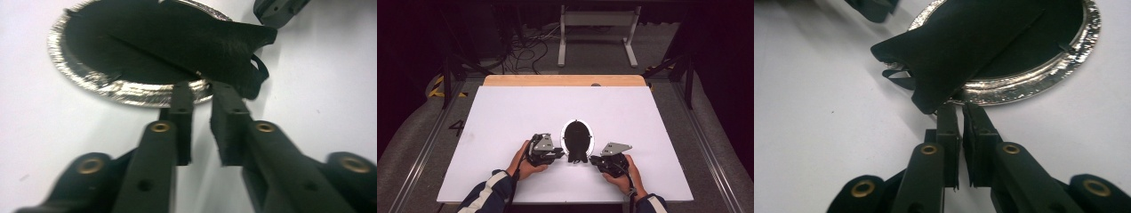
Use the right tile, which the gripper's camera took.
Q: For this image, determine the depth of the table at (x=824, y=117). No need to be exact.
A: 5 in
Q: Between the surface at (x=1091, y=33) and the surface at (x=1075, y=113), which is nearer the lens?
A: the surface at (x=1075, y=113)
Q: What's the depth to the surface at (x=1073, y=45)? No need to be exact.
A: 6 in
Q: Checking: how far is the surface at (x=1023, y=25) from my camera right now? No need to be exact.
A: 6 in
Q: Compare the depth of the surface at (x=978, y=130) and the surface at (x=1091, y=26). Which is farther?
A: the surface at (x=1091, y=26)
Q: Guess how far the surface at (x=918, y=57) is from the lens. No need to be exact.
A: 5 in
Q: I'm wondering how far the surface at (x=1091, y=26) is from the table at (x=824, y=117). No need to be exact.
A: 8 in
